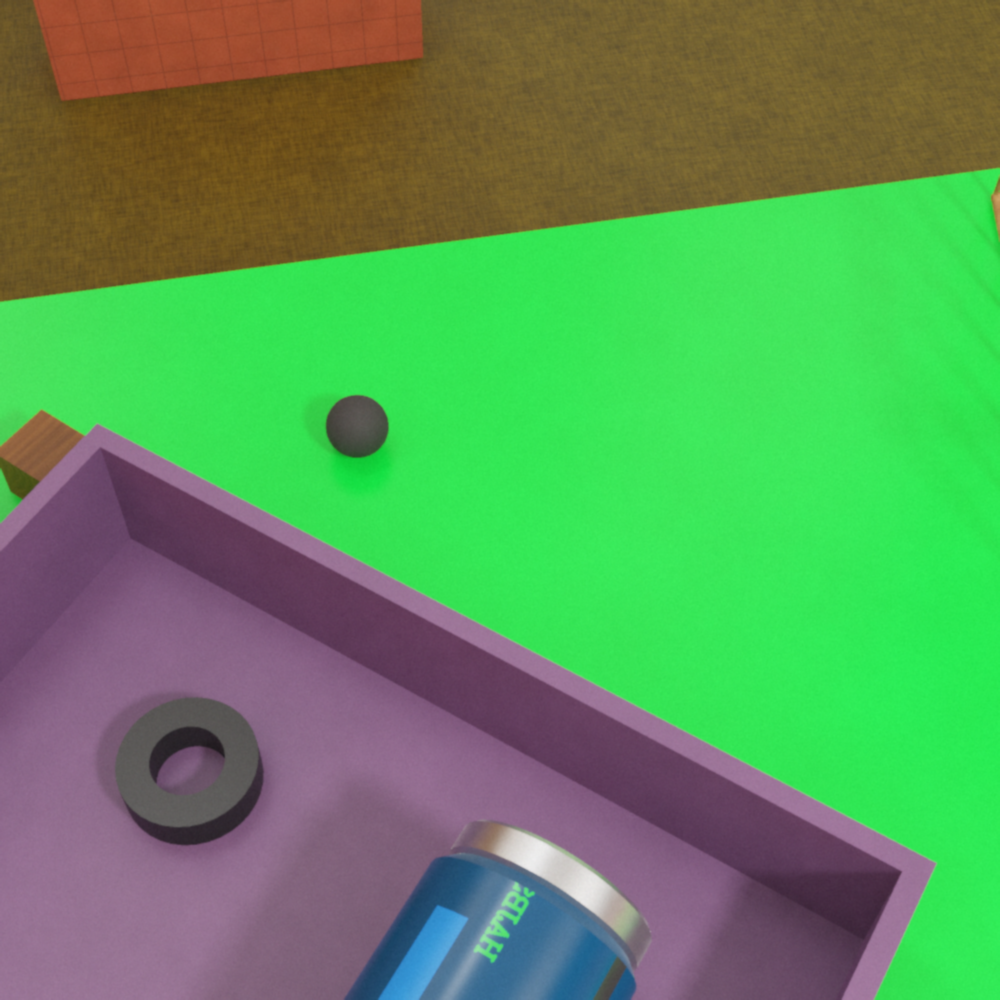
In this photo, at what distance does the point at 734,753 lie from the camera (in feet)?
2.246

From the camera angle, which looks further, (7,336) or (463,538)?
(7,336)

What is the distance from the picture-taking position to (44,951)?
62.7cm

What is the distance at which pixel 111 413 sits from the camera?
79.3cm

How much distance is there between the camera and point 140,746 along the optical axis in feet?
2.165

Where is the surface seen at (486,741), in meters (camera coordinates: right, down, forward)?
(-0.006, 0.106, 0.684)

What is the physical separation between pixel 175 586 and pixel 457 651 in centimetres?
16.2

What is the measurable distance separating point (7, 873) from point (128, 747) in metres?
0.070

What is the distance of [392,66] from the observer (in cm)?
225.5

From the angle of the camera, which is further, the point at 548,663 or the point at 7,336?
the point at 7,336

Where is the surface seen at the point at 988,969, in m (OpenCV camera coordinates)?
(0.198, 0.190, 0.629)

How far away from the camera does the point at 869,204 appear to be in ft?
2.909

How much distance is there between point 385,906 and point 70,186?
1.668 m

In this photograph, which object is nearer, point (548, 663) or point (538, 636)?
point (548, 663)

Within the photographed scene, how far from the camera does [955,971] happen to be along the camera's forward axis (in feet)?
2.062

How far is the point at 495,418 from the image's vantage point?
0.793m

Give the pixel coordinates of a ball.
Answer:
(357, 426)

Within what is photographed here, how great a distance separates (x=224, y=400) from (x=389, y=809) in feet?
0.809
